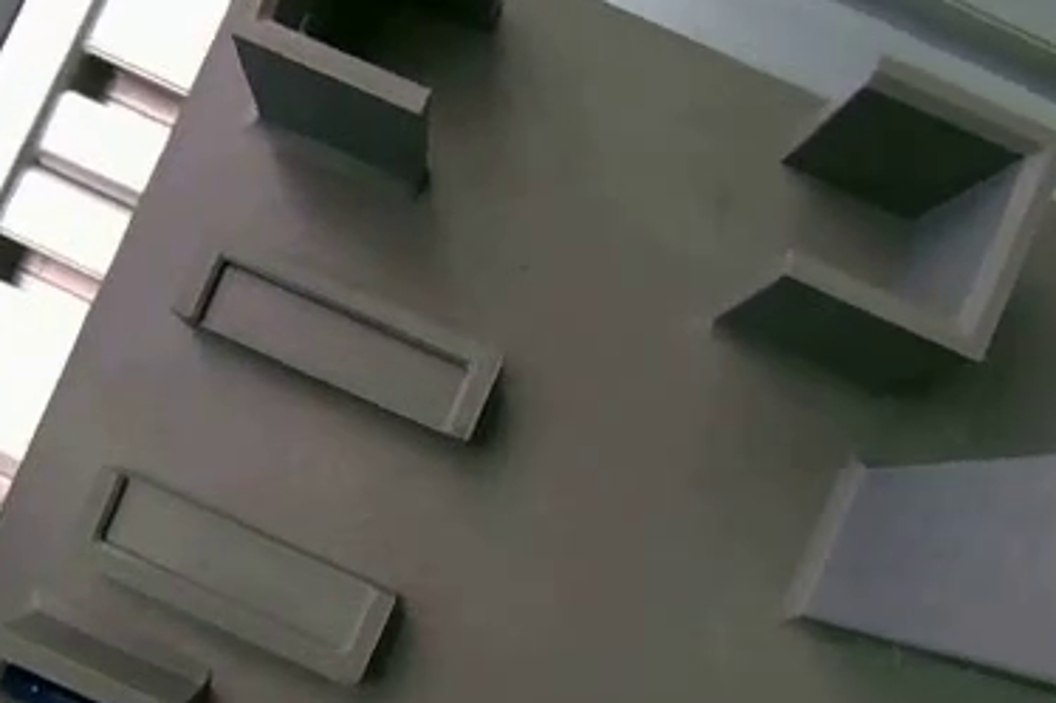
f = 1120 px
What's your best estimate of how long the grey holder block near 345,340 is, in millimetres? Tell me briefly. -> Roughly 55mm at its longest.
